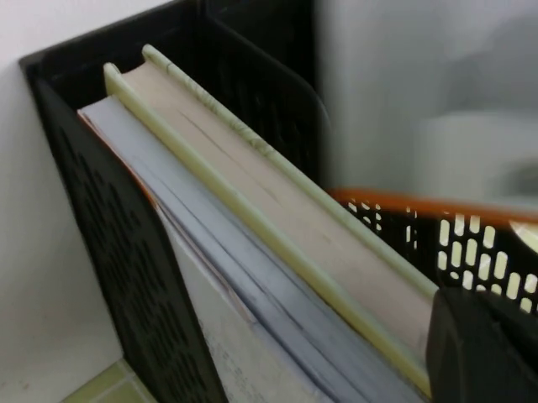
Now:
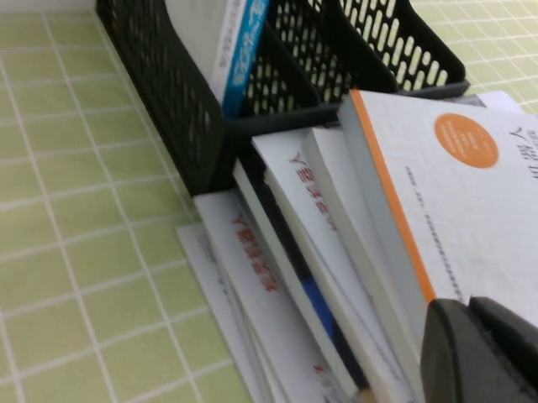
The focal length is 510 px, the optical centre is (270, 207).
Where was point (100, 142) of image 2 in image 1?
out of view
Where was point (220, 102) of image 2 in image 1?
out of view
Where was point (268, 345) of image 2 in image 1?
out of view
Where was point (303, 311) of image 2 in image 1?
out of view
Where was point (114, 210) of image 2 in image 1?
out of view
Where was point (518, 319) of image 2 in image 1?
on the gripper
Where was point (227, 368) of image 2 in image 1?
out of view
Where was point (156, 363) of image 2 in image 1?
out of view
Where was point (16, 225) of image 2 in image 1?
out of view
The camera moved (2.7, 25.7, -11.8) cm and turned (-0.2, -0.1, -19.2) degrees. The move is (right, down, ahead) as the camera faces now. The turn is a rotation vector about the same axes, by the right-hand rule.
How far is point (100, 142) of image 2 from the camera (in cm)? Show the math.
In image 1: out of view, so can't triangulate
Estimated depth ≈ 44.7 cm
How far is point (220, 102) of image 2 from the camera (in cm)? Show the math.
In image 1: out of view, so can't triangulate
Estimated depth ≈ 37.3 cm
